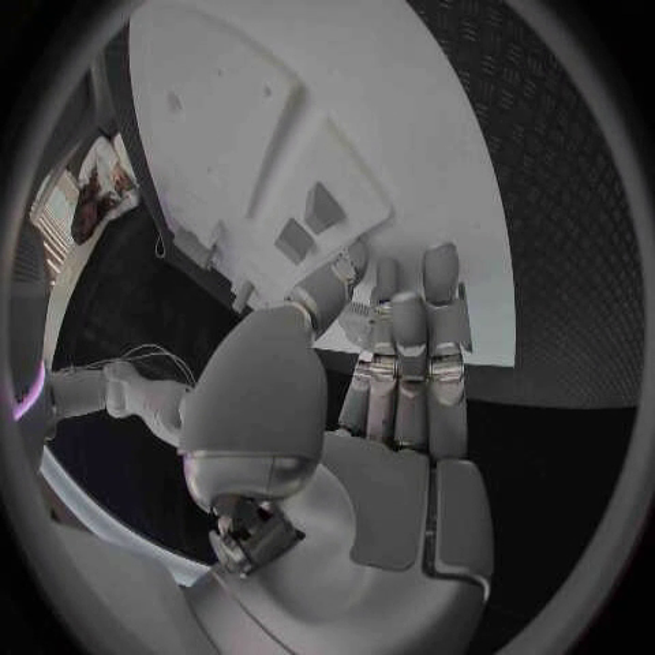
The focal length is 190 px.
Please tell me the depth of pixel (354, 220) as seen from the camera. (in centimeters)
10.1 centimeters.

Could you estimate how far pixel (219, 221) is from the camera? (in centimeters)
16.9 centimeters.

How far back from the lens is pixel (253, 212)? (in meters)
0.142 meters.

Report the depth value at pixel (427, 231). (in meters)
0.091 meters.

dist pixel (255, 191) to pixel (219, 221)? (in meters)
0.089 meters.

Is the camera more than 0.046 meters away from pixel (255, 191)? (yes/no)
Yes.

